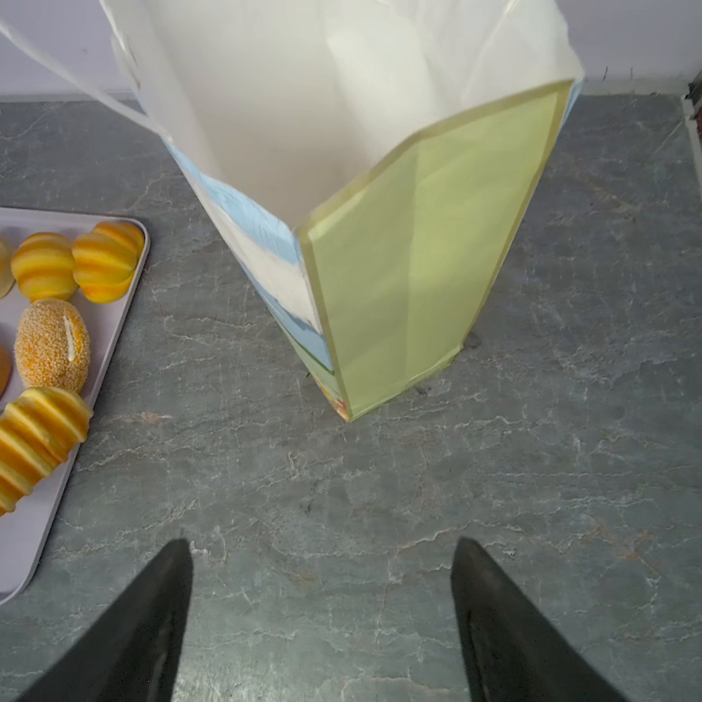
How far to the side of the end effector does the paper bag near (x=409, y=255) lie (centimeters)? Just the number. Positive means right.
+4.2

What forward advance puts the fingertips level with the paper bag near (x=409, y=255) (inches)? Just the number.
4.2

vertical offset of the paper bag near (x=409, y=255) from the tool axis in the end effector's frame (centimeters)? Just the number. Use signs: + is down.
-3.9

